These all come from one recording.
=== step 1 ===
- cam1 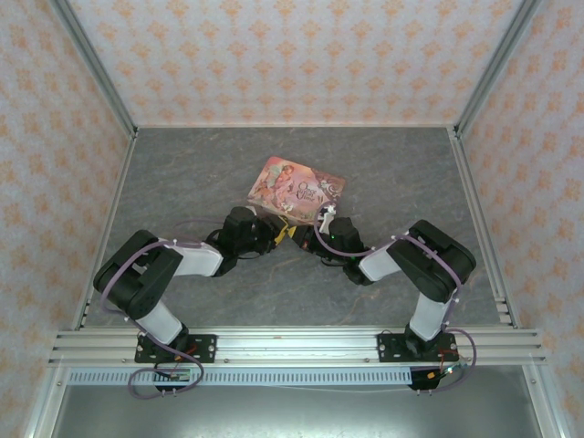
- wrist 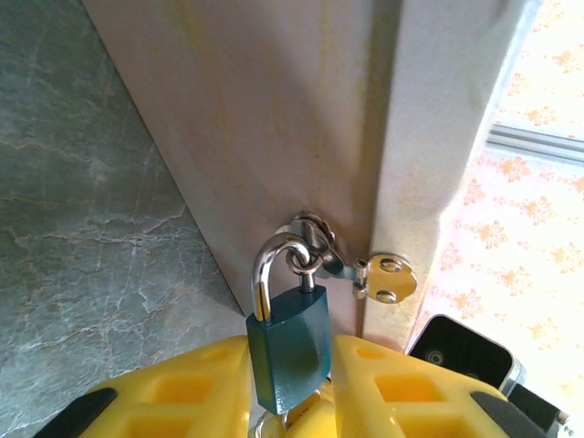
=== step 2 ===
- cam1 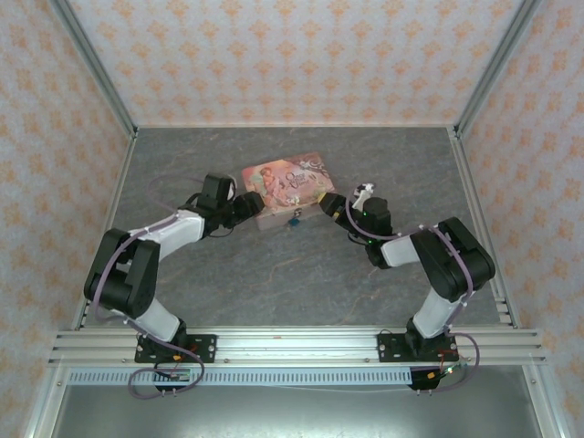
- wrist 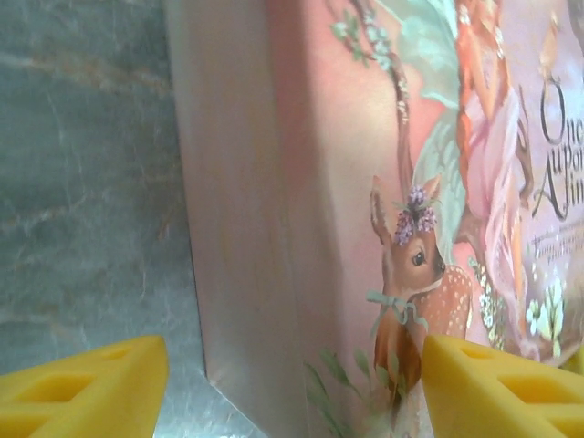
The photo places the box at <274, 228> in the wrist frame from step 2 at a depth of 8.8 cm.
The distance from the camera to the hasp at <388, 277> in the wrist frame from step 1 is 8.0 cm.
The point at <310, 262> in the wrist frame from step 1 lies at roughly 8.6 cm from the camera.
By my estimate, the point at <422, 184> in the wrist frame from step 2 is 8.9 cm from the camera.
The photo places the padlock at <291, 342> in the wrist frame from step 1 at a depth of 8.4 cm.
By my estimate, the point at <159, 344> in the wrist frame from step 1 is 14.3 cm from the camera.
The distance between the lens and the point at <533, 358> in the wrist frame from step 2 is 13.7 cm.
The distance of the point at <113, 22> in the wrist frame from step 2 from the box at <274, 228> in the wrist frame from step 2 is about 10.2 cm.
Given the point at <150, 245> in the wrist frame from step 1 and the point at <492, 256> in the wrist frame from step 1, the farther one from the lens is the point at <492, 256> in the wrist frame from step 1.
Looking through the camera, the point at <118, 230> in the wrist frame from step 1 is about 10.7 cm away.
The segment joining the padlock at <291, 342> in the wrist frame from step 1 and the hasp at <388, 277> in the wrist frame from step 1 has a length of 2.7 cm.
